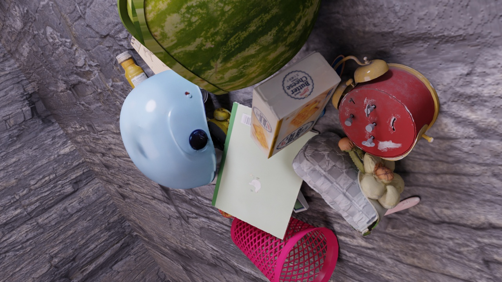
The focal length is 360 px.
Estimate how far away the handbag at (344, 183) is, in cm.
58.9
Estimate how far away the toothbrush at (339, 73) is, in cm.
57.9
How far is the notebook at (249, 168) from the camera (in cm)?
73.9
